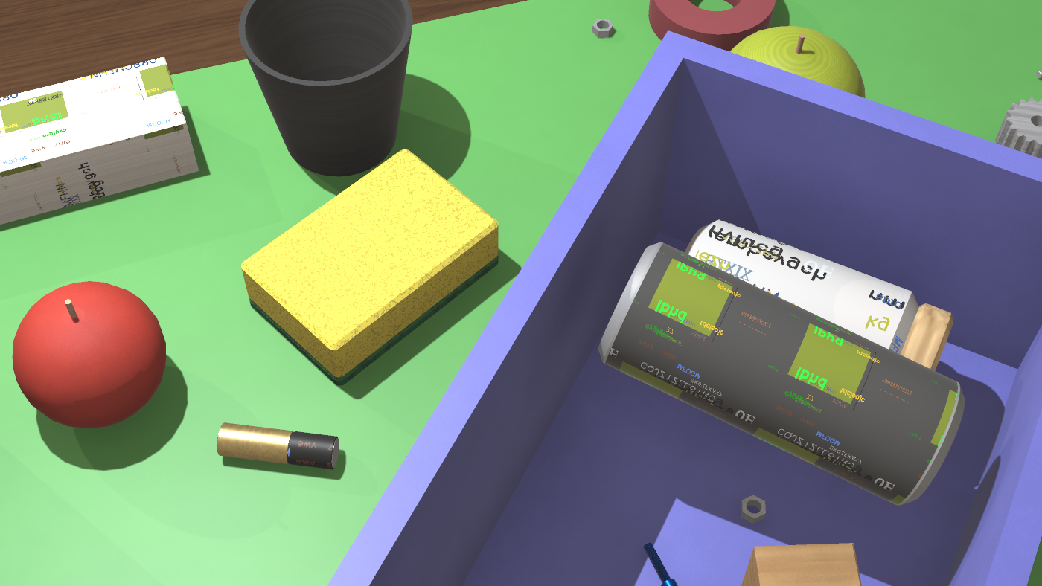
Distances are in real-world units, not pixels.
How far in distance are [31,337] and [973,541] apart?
1.259ft

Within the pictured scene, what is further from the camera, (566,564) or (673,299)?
(566,564)

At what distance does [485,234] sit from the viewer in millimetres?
649

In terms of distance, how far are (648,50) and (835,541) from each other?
0.30 m

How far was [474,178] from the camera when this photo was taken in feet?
2.32

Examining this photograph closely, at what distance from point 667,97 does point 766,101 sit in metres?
0.04

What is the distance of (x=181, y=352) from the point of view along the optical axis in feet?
2.12

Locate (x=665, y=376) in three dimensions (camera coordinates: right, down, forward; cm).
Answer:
(5.5, 3.2, 54.4)

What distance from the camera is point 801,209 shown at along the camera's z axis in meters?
0.63

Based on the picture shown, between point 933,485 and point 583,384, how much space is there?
0.513 feet

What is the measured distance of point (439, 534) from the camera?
51.1cm

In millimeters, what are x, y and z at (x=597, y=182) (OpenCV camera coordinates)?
(30, -43, 551)

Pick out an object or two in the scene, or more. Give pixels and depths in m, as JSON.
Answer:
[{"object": "bolt", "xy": [659, 566], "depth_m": 0.579}]

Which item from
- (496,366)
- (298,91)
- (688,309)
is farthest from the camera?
(298,91)

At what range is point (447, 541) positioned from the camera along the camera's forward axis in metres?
0.53

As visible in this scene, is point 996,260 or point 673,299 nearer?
point 673,299

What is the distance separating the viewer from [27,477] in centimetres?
60.8

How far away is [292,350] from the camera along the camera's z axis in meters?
0.65
